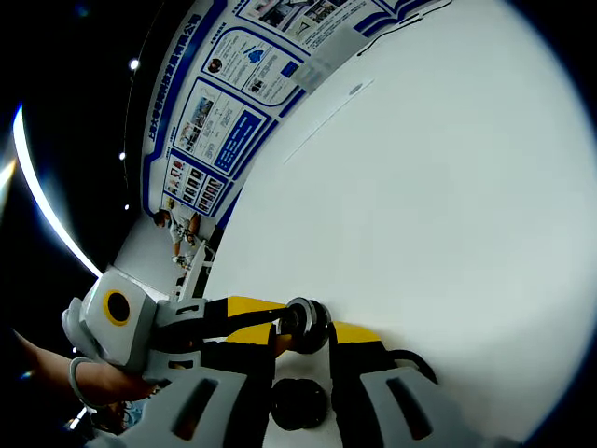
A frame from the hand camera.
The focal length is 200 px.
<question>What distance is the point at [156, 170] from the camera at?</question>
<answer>260 cm</answer>
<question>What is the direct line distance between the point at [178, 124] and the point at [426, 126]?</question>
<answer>287 cm</answer>
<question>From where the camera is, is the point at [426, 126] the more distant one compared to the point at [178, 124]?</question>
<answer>nope</answer>
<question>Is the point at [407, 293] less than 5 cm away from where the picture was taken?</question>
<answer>nope</answer>
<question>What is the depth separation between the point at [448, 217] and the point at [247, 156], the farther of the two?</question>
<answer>231 cm</answer>
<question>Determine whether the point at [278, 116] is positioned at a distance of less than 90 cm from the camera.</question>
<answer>nope</answer>
